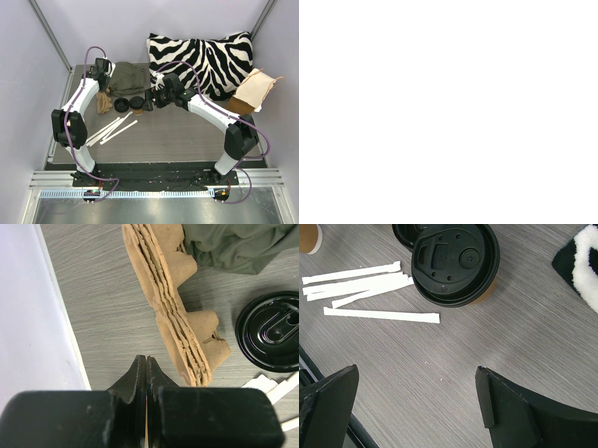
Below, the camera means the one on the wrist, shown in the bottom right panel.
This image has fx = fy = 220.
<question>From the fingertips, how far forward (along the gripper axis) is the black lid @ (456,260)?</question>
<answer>106 mm</answer>
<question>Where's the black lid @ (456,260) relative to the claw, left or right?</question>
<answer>right</answer>
